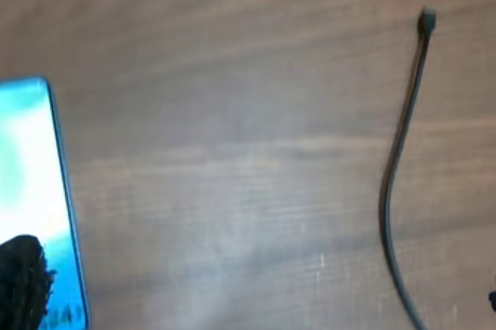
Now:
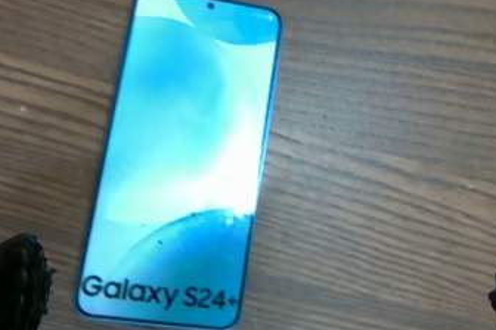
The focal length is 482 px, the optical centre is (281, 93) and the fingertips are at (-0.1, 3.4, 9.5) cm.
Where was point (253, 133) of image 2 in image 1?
[49, 176]
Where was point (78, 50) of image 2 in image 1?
out of view
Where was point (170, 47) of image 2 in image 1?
out of view
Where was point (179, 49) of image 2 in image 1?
out of view
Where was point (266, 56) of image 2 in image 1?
[44, 113]
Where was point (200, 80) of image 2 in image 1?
out of view
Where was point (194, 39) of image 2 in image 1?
out of view
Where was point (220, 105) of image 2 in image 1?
[15, 165]
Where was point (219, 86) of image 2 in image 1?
[9, 151]
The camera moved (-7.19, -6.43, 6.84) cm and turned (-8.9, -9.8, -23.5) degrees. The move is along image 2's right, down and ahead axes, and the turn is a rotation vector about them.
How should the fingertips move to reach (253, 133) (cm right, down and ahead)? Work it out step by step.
Match in image 1: (49, 176)
Lens distortion: small
Corrected for the turn = (49, 176) rotated by (8.9, 9.8, 23.5) degrees = (144, 23)
Parallax in y = 23 - 133 = -110 px
Pixels from centre = 23 - 93 = -70 px
Depth = (focal length × move down - pixels from centre × move ahead) / parallax = (482 × (-6.43) - (-70) × 6.84) / (-110) = (-3099.26 - (-478.8)) / (-110) = -2620.46 / (-110) = 23.8 cm
Right of the camera = (x - centre x) × depth / focal length = (253 - 281) × 23.8 / 482 = -1.4 cm
Down from the camera = (y - centre y) × depth / focal length = (133 - 93) × 23.8 / 482 = 2.0 cm
Offset = (right, down, depth) - fingertips = (-1.4, 2.0, 23.8) - (-0.1, 3.4, 9.5) = (-1.3, -1.4, 14.3) cm
Between the fingers? no
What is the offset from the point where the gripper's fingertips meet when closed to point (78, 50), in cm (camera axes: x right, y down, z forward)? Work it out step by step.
Match in image 1: out of view, so can't triangulate
Estimated depth ≈ 23.6 cm
Right of the camera = (x - centre x) × depth / focal length = (78 - 281) × 23.6 / 482 = -9.9 cm
Down from the camera = (y - centre y) × depth / focal length = (50 - 93) × 23.6 / 482 = -2.1 cm
Offset = (right, down, depth) - fingertips = (-9.9, -2.1, 23.6) - (-0.1, 3.4, 9.5) = (-9.8, -5.5, 14.1) cm
Between the fingers? no
